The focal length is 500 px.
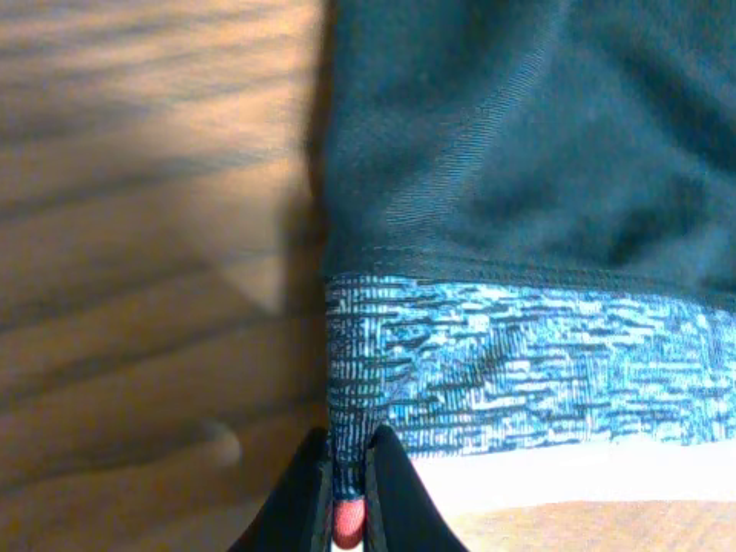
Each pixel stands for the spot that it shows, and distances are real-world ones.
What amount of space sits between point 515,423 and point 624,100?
9.2 cm

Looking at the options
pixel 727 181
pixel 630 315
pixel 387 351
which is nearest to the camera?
pixel 387 351

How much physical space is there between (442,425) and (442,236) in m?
0.041

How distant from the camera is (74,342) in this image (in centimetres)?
8.1

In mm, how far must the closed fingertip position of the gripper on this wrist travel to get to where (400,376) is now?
21

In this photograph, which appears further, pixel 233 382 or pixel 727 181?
pixel 727 181

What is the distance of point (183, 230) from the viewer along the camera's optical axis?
0.298 feet

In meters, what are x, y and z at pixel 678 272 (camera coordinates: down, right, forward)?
(-0.001, 0.086, 0.143)

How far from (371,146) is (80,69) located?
0.056 meters

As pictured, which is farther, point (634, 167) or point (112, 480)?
point (634, 167)

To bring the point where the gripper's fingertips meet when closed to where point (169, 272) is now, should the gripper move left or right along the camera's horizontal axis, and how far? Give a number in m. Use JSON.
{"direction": "left", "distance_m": 0.030}

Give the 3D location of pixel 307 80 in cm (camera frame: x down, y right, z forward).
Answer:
(-4.1, -1.3, 10.4)

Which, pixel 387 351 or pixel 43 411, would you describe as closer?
pixel 43 411

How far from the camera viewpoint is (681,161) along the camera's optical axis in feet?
0.484

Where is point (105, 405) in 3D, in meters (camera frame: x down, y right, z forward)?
(0.022, -0.045, 0.083)

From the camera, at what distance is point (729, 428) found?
149 millimetres

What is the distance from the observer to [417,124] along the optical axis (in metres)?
0.110

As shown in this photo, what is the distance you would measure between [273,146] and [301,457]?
0.060 metres

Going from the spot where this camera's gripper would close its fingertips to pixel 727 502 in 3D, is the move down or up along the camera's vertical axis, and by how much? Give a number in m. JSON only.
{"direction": "down", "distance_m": 0.033}

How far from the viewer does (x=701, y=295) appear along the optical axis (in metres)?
0.145

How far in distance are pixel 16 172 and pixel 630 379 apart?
0.145 meters

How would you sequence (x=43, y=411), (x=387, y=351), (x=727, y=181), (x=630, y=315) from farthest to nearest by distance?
(x=727, y=181) → (x=630, y=315) → (x=387, y=351) → (x=43, y=411)

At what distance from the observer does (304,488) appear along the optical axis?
0.226 feet

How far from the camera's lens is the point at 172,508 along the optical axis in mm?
87

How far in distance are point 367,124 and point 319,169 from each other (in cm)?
1.4

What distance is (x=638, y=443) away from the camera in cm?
13.5

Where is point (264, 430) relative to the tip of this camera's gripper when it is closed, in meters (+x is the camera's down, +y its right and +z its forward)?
(-0.004, -0.014, 0.000)
